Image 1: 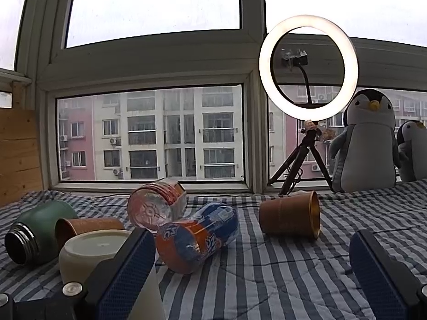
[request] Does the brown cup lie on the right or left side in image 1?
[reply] right
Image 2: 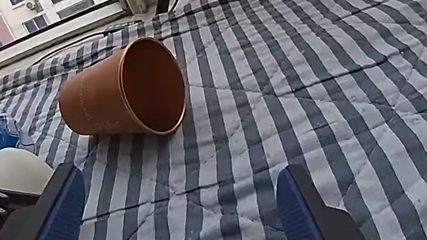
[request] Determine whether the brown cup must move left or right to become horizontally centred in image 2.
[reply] right
